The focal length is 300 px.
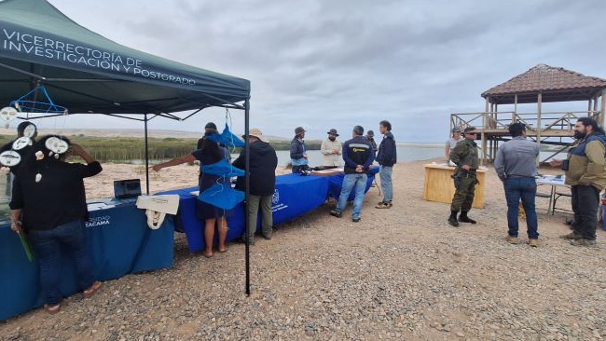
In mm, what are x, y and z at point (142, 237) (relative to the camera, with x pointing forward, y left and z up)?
(3125, 1672, -689)

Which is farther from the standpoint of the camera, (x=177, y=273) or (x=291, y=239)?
(x=291, y=239)

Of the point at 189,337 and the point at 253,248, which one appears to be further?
the point at 253,248

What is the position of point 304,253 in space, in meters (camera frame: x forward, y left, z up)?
(3.89, -0.02, -1.07)

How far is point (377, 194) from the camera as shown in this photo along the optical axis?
329 inches

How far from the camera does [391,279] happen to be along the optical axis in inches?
128

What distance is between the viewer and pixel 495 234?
188 inches

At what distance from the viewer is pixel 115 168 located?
15694mm

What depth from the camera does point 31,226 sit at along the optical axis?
2331 millimetres

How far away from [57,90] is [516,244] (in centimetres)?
640

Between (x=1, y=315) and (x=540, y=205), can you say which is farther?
(x=540, y=205)

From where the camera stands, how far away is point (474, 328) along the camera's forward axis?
245cm

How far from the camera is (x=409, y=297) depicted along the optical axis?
2.89 m

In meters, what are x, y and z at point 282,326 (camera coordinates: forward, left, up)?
(2.45, 0.16, -1.25)

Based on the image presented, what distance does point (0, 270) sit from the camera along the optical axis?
2.35 metres

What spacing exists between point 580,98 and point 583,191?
16140mm

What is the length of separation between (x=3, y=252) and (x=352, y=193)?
5.27 meters

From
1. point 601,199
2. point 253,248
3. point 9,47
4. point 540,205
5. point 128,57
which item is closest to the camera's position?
point 9,47

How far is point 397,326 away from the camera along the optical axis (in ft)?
8.09

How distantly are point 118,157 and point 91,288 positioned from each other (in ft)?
74.1

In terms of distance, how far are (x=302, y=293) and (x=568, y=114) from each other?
56.2 ft

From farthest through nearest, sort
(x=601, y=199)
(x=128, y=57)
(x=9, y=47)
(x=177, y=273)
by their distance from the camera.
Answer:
(x=601, y=199) > (x=177, y=273) > (x=128, y=57) > (x=9, y=47)

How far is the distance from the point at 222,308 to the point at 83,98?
130 inches
